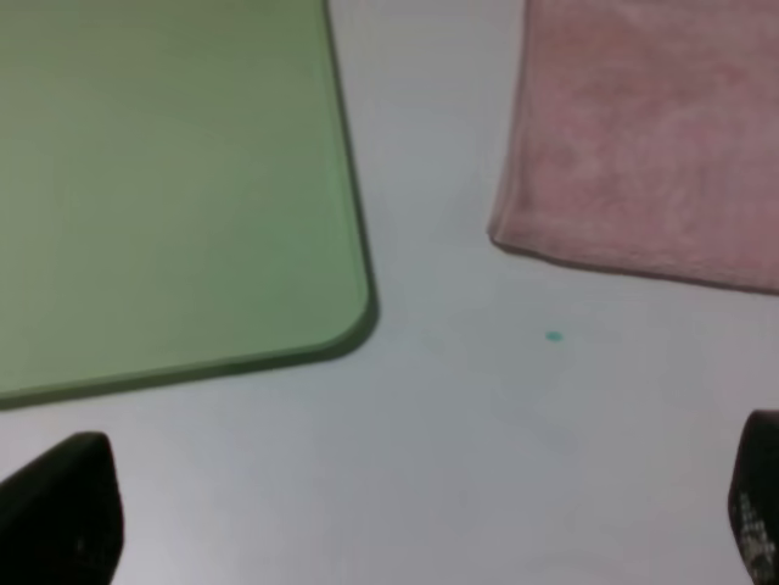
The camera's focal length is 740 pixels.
Query: If we only count the gripper's forward direction, how far is the towel located at column 642, row 167 from the fingertips (inches)? Leave out the unit.
Result: 13.7
Query: Which side would I find the towel located at column 642, row 167 on relative to my fingers, left or right?
Result: right
